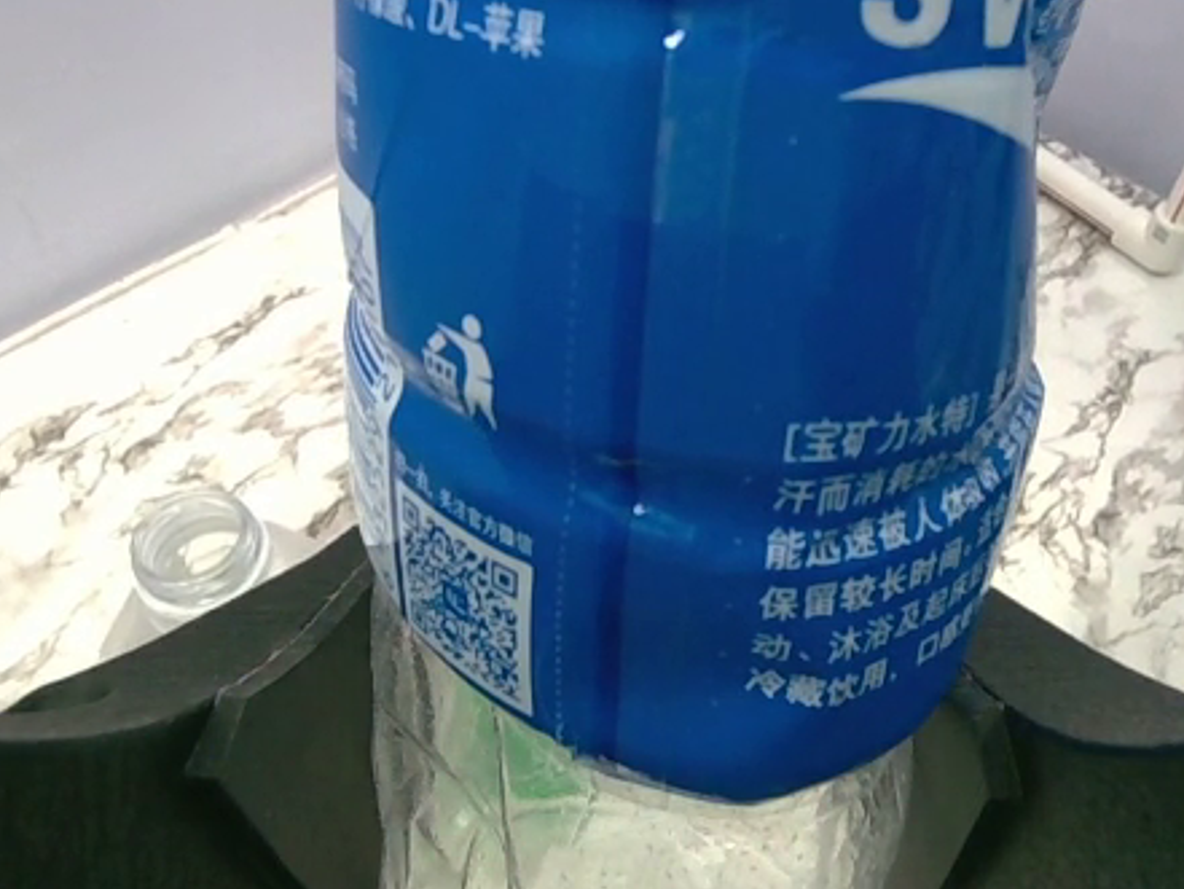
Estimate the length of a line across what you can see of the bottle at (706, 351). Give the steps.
Real span ≈ 4.9 cm
Endpoints: (347, 351), (1029, 351)
Span in the image = 1029 - 347 = 682 px
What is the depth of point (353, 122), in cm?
6.6
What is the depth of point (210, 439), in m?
0.616
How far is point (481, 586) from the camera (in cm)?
7.1
